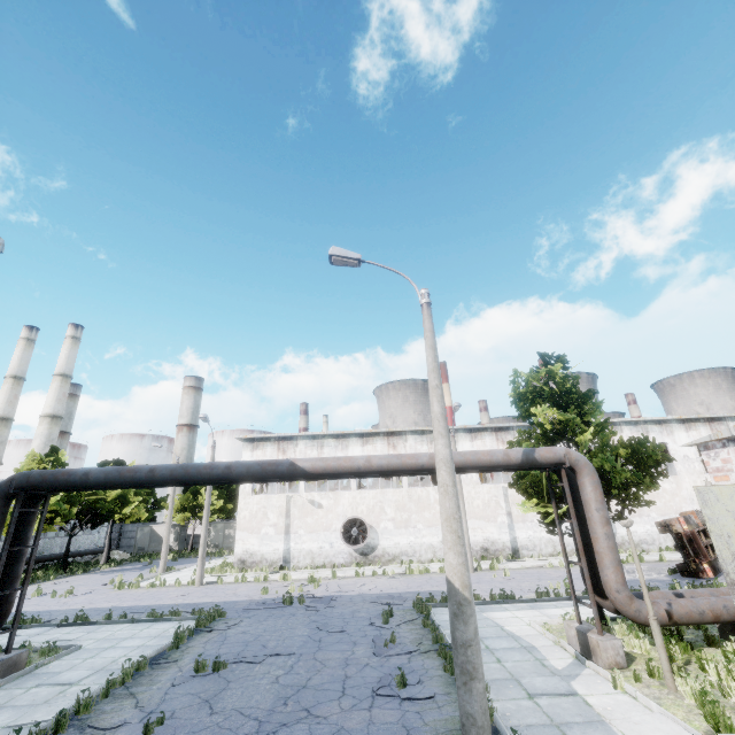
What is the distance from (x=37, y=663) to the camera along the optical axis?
10.7m

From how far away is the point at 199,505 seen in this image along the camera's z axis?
44094 mm

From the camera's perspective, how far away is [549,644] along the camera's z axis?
10.6 m

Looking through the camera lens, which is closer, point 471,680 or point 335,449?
point 471,680

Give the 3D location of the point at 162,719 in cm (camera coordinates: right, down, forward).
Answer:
(-413, 710, 741)

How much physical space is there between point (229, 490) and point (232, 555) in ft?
38.1

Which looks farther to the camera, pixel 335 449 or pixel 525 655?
pixel 335 449

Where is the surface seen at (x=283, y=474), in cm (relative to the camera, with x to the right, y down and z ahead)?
(-245, 312, 1067)

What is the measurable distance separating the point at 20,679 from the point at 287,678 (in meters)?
7.47

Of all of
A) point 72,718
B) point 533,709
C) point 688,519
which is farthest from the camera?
point 688,519

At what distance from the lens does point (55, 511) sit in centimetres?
2970

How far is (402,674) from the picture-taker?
8.49 meters

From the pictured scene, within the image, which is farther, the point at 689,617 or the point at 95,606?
the point at 95,606

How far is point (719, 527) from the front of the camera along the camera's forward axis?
6.07 meters

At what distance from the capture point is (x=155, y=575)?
27.0m

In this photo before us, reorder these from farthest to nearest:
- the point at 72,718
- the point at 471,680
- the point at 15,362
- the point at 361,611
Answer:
the point at 15,362, the point at 361,611, the point at 72,718, the point at 471,680

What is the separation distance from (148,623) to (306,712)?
11.0 meters

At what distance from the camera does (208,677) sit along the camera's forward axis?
31.3 feet

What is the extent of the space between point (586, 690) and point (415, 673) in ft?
12.3

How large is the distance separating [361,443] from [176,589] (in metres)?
15.4

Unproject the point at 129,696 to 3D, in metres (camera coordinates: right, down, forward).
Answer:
(-5.63, 7.77, 8.68)

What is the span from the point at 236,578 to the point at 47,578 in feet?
55.2

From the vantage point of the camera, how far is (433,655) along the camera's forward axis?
10.3m
